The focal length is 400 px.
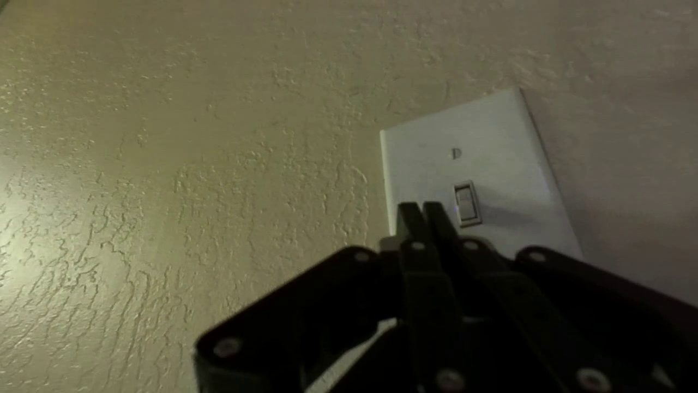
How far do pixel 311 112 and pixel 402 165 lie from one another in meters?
0.09

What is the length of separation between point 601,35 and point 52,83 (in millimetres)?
644

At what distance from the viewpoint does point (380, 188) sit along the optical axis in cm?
22.5

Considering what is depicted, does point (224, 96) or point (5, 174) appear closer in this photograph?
point (224, 96)

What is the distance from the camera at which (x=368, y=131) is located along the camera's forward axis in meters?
0.25

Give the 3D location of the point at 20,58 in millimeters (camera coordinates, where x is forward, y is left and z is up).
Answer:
(671, 553, 233)

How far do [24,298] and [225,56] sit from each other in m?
0.27

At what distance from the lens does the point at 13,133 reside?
1.717 ft

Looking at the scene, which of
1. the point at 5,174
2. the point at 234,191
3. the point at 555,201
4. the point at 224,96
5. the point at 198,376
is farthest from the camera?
the point at 5,174

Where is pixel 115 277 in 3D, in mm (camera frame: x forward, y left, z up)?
(292, 172, -58)

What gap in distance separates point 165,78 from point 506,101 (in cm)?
34.2

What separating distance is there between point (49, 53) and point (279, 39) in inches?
19.37

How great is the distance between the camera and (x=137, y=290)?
27.4 cm

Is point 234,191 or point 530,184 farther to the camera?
point 234,191

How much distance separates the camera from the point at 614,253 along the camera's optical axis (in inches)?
6.35

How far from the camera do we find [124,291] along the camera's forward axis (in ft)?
0.92

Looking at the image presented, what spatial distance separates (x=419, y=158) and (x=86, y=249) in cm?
28.2

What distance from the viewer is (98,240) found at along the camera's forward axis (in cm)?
32.4

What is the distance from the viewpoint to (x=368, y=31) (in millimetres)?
297

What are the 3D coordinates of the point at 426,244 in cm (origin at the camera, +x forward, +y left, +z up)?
(13.0, -2.5, -1.5)

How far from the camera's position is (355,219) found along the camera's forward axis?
0.733ft

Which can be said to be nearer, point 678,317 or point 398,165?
point 678,317

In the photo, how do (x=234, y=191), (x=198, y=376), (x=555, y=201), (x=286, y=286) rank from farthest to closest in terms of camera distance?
(x=234, y=191) > (x=555, y=201) > (x=286, y=286) > (x=198, y=376)
